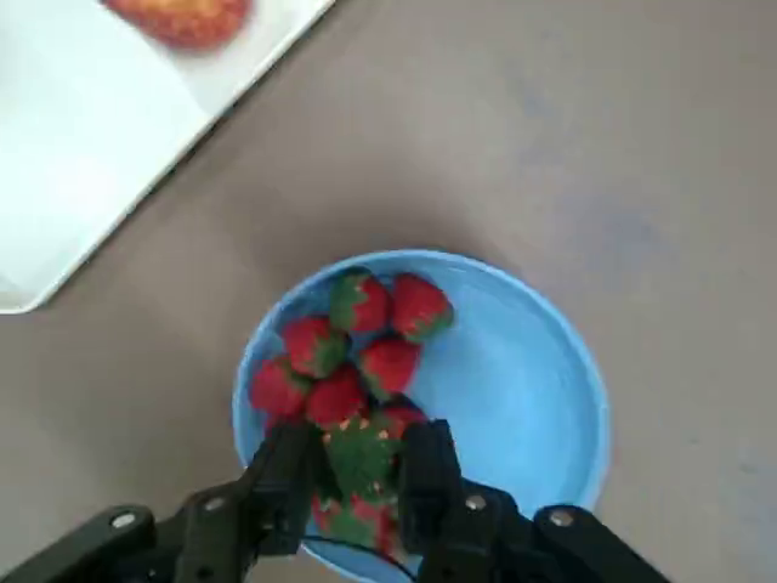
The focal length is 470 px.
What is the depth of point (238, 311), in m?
0.270
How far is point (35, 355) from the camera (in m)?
0.291
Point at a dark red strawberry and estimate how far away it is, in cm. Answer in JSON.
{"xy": [421, 306], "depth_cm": 22.8}
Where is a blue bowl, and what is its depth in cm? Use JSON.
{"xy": [514, 381], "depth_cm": 25.7}
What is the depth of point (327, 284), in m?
0.243
